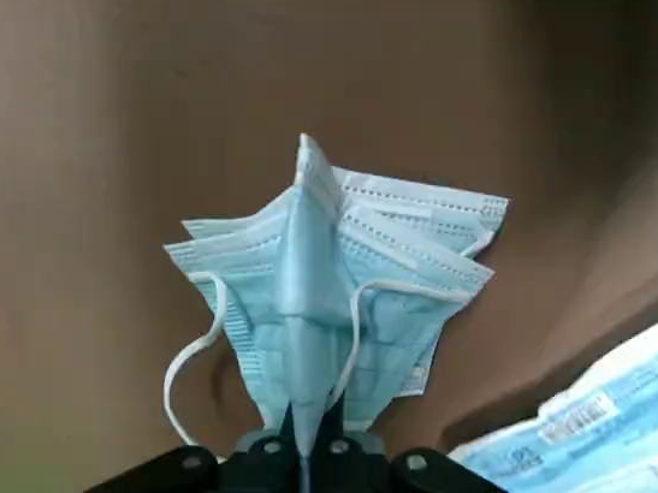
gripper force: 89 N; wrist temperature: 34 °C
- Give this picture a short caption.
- A robot gripper holds light blue face masks above a brown surface.
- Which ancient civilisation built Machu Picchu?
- The Inca
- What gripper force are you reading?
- 89 N
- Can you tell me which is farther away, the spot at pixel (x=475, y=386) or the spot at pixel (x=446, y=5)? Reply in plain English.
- The spot at pixel (x=475, y=386), I'd say.
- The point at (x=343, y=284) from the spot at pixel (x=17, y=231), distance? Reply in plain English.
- I get 12 centimeters.
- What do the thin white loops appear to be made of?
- Stretchy elastic cord
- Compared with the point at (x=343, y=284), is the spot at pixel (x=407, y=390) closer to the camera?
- no
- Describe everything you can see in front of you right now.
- Light blue pleated face masks with white ear loops are pinched in my black gripper. A blue and white package with printed labels lies at the lower right. The background is a plain brown surface with soft shadows.
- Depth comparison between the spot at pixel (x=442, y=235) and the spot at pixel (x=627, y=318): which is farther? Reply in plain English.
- The spot at pixel (x=627, y=318) is more distant.
